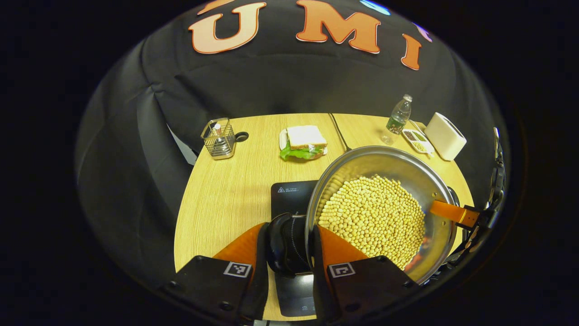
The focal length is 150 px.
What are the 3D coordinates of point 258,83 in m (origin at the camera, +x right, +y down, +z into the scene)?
(-0.126, -0.375, 0.498)

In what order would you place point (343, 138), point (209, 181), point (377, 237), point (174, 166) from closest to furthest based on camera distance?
point (377, 237)
point (209, 181)
point (343, 138)
point (174, 166)

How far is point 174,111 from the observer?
53.7 cm

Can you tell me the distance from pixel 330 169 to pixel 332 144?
31.3 cm

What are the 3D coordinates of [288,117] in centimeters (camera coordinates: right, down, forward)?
(-0.4, -22.7, 58.9)

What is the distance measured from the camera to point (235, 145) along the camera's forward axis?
47.1 cm

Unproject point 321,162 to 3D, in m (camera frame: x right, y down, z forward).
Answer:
(0.094, -0.007, 0.413)

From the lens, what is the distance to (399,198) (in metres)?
0.207

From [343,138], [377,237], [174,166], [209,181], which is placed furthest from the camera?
[174,166]

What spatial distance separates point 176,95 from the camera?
0.478m

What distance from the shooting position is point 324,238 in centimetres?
10.5

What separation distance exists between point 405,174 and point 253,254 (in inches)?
11.36

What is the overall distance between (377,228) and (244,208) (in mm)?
284

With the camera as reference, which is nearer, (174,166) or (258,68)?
(258,68)

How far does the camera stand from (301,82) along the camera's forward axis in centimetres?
49.8

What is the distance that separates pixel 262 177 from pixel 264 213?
0.374 feet

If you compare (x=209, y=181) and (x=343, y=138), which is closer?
(x=209, y=181)

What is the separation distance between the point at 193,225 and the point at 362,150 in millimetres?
417

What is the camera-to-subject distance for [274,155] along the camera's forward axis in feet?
1.431

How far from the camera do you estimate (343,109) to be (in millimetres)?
616

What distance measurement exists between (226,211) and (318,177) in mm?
256

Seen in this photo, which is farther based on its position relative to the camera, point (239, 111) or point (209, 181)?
point (239, 111)

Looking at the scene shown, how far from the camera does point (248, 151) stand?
1.485ft
